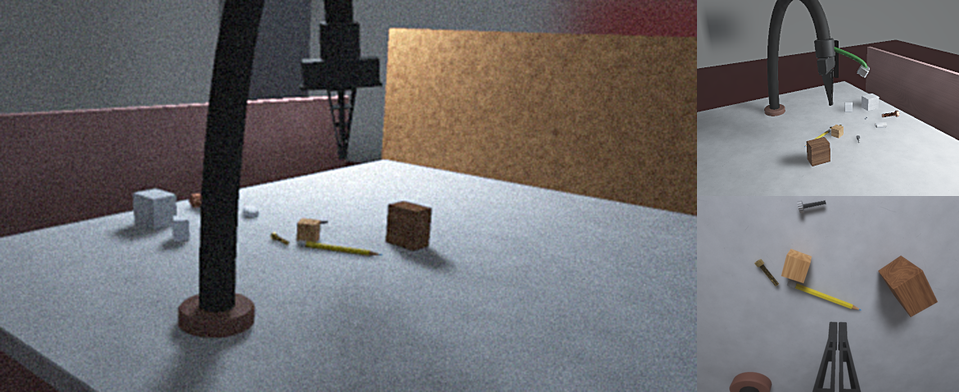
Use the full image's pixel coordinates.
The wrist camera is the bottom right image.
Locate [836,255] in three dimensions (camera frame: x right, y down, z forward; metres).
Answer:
(0.014, -0.061, 0.260)

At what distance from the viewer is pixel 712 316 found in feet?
1.017

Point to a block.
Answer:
(908, 285)

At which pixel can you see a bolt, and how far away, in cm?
(808, 205), 21.6 cm

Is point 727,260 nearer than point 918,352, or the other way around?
point 727,260

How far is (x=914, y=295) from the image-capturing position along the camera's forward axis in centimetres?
22.0

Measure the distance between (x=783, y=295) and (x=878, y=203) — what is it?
21.1 centimetres

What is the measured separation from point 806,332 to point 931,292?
23.8 centimetres

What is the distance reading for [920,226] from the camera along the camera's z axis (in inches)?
9.44

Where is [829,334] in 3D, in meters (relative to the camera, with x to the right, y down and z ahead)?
(0.001, 0.032, 0.129)

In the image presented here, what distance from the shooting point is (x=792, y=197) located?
0.220 meters

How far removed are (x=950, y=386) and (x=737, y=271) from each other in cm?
62.1

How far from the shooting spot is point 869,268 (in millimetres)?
271

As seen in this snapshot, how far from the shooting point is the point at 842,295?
29.6 centimetres

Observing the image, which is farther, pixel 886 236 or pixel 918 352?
pixel 918 352

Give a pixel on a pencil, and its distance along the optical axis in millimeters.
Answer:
[821, 295], 284 millimeters

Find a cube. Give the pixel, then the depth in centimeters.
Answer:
(796, 265), 23.2 centimeters

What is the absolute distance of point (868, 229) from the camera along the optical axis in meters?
0.241

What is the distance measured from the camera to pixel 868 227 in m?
0.239

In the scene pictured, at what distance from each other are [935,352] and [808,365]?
1.015 ft
